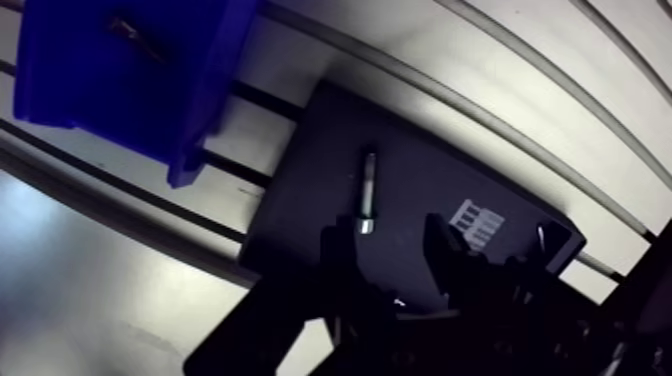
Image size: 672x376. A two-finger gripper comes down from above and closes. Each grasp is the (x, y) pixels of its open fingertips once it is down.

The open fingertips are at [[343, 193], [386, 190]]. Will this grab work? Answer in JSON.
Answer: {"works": true}

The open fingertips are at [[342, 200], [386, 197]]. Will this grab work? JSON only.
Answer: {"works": true}

